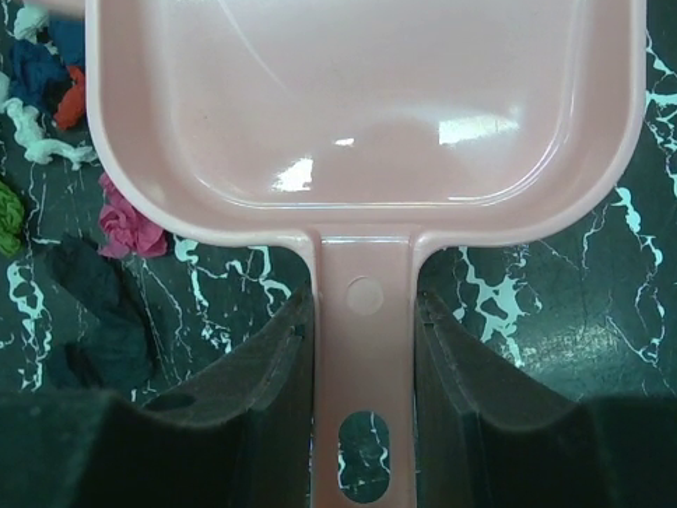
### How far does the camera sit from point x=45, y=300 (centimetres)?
40.4

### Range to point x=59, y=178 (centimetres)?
40.0

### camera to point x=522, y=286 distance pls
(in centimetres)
33.9

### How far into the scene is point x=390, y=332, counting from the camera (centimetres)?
13.4

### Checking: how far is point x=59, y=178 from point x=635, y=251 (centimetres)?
39.2

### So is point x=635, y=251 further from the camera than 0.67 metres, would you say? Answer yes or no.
No.

